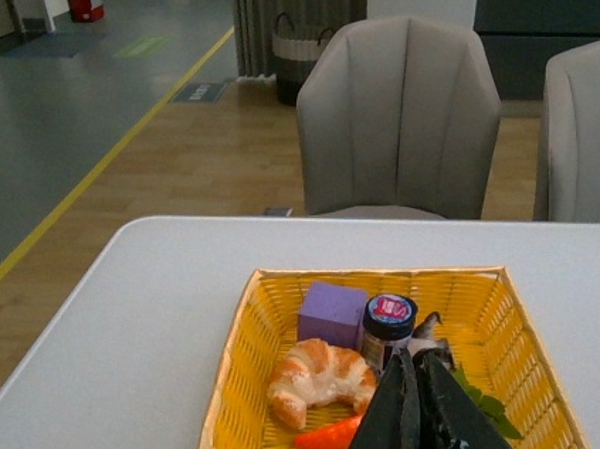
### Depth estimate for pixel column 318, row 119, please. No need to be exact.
Roughly 114 centimetres.

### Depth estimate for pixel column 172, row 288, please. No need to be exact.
Roughly 72 centimetres.

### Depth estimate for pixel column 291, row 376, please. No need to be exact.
Roughly 49 centimetres.

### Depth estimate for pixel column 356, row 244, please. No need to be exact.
Roughly 79 centimetres.

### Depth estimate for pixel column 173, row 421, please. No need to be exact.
Roughly 52 centimetres.

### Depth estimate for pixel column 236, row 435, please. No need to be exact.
Roughly 45 centimetres.

